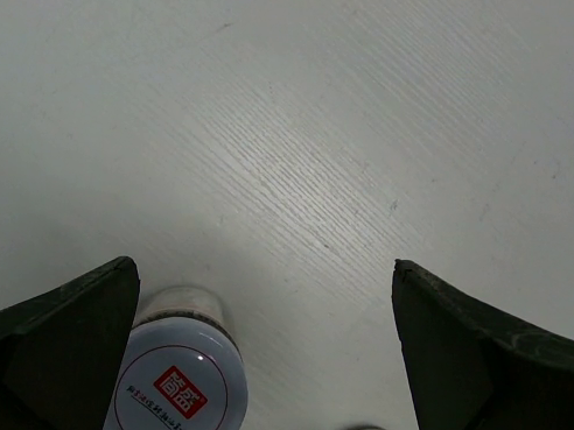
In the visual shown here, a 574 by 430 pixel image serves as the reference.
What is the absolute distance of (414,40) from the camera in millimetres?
300

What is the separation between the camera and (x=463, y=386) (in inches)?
3.59

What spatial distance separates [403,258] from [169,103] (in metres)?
0.175

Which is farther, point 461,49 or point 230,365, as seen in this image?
point 461,49

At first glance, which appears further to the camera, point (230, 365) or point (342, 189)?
point (342, 189)

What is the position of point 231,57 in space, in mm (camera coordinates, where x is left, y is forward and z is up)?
(34, 279, 96)

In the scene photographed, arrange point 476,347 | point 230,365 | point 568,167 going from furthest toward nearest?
point 568,167 > point 230,365 > point 476,347

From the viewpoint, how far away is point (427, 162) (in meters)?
0.301

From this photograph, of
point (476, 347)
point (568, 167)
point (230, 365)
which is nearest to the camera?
point (476, 347)

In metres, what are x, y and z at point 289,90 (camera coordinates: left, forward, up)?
(-0.002, 0.285, 0.077)

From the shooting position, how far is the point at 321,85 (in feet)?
0.948

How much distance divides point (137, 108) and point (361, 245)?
0.526 ft

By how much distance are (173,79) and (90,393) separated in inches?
8.06

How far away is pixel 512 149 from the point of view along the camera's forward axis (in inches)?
12.31

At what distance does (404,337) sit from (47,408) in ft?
0.309

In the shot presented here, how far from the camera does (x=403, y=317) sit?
137 mm

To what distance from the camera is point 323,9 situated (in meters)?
0.289

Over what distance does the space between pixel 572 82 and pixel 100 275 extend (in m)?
0.338

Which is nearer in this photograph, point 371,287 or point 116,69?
point 116,69

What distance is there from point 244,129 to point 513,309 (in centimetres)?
21.7

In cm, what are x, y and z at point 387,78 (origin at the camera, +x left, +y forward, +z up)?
(-6.5, 29.7, 8.8)

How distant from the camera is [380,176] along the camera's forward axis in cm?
29.5

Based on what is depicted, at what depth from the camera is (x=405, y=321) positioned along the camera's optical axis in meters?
0.133
